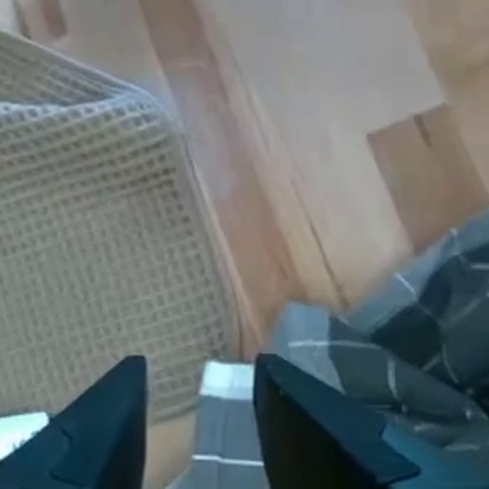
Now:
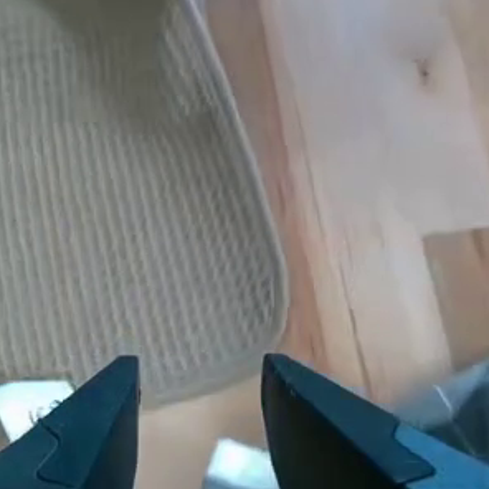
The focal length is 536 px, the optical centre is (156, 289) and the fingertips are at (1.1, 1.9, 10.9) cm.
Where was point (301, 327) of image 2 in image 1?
[269, 252]
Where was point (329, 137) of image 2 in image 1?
[262, 61]
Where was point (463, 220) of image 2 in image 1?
[405, 110]
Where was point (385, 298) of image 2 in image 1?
[341, 204]
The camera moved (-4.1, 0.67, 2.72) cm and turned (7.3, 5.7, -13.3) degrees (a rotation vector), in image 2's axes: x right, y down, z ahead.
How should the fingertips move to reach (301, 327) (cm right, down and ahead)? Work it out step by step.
Match in image 1: (269, 252)
Lens distortion: small
Corrected for the turn = (269, 252) rotated by (-7.3, -5.7, 13.3) degrees = (212, 340)
Shift in x = 212 − 301 = -89 px
Pixels from centre = 212 − 156 = 56 px
Depth = (focal length × move right − pixels from centre × move ahead) ÷ shift = (536 × (-4.1) − 56 × 2.72) ÷ (-89) = (-2197.6 − 152.32) ÷ (-89) = -2349.92 ÷ (-89) = 26.4 cm
Right of the camera = (x − centre x) × depth ÷ focal length = (301 − 156) × 26.4 ÷ 536 = 7.1 cm
Down from the camera = (y − centre y) × depth ÷ focal length = (327 − 289) × 26.4 ÷ 536 = 1.9 cm
From the fingertips = (right, down, depth) − fingertips = (7.1, 1.9, 26.4) − (1.1, 1.9, 10.9) = (6.0, 0.0, 15.5) cm
Would closing now pinch that exact spot? no
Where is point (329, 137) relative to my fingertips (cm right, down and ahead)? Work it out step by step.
Match in image 1: (262, 61)
Lens distortion: small
Corrected for the turn = (262, 61) rotated by (-7.3, -5.7, 13.3) degrees = (244, 163)
Shift in x = 244 − 329 = -85 px
Pixels from centre = 244 − 156 = 88 px
Depth = (focal length × move right − pixels from centre × move ahead) ÷ shift = (536 × (-4.1) − 88 × 2.72) ÷ (-85) = (-2197.6 − 239.36) ÷ (-85) = -2436.96 ÷ (-85) = 28.7 cm
Right of the camera = (x − centre x) × depth ÷ focal length = (329 − 156) × 28.7 ÷ 536 = 9.3 cm
Down from the camera = (y − centre y) × depth ÷ focal length = (137 − 289) × 28.7 ÷ 536 = -8.1 cm
From the fingertips = (right, down, depth) − fingertips = (9.3, -8.1, 28.7) − (1.1, 1.9, 10.9) = (8.2, -10.0, 17.8) cm
Would closing now pinch that exact spot? no
